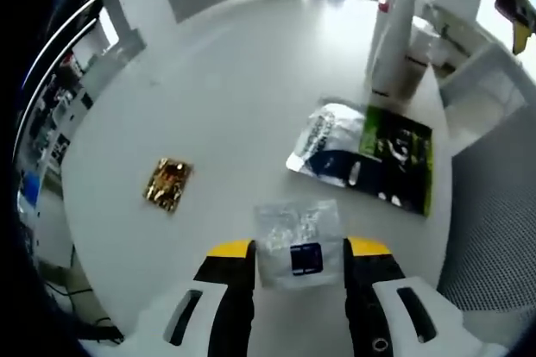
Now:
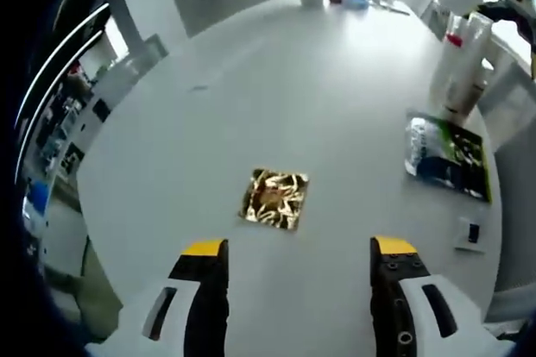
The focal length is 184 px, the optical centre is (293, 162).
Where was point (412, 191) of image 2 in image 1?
[291, 188]
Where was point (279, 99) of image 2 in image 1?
[200, 93]
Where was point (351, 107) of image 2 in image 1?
[257, 96]
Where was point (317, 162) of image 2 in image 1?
[204, 152]
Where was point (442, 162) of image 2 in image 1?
[348, 157]
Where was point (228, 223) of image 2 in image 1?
[139, 201]
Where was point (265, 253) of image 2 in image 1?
[154, 228]
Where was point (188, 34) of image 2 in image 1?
[177, 22]
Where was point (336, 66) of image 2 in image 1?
[266, 55]
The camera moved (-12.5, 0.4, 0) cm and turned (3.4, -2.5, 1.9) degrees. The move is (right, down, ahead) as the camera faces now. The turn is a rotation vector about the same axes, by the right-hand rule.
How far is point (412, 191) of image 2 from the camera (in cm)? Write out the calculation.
Match in image 1: (291, 188)
Lens distortion: too large to triangulate
Estimated depth: about 17.0 cm
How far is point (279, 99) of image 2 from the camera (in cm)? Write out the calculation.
Match in image 1: (200, 93)
Lens distortion: too large to triangulate
Estimated depth: about 27.4 cm
